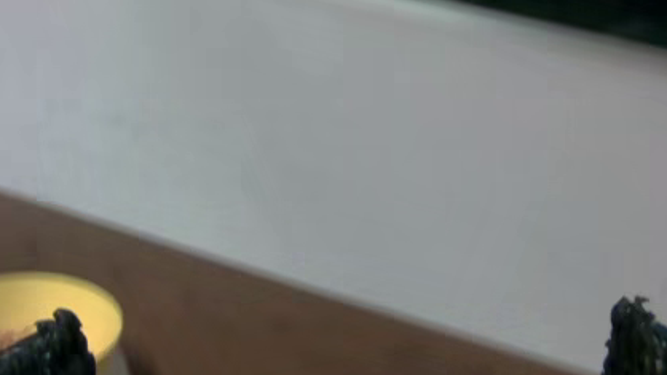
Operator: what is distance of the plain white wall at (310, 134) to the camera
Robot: 60.9 cm.
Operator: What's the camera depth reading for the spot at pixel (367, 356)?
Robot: 54.6 cm.
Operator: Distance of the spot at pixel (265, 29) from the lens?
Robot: 59.2 cm.
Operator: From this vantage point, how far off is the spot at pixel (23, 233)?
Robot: 65.9 cm.
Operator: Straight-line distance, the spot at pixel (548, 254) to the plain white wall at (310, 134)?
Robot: 30.3 cm.
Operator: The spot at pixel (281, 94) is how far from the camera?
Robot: 60.5 cm.
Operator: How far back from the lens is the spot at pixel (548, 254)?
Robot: 58.1 cm.
